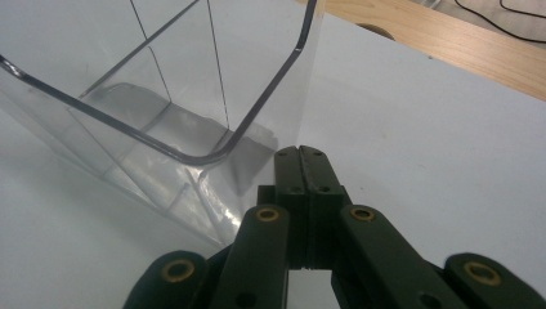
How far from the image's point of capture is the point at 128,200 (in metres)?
0.142

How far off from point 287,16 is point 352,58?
0.069 m

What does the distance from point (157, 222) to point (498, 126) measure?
20.7 centimetres

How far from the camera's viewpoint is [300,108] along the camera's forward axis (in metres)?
0.174

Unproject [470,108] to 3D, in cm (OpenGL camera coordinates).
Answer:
(12.9, 2.9, -18.0)

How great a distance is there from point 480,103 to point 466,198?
75mm

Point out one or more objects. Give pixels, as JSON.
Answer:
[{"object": "clear divided box", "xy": [161, 121]}]

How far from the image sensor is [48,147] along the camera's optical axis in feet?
0.512

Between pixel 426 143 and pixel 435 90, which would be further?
pixel 435 90

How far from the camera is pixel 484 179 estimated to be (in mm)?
154

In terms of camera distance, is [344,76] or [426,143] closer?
[426,143]

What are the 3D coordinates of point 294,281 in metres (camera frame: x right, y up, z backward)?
(0.009, -0.056, -0.122)

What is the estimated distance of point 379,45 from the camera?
0.211 meters

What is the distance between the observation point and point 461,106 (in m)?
0.181

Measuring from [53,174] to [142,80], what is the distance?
0.268 feet

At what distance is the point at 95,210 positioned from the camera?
13.8 cm

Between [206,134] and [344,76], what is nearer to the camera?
[206,134]

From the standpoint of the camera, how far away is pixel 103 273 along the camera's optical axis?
0.124 metres
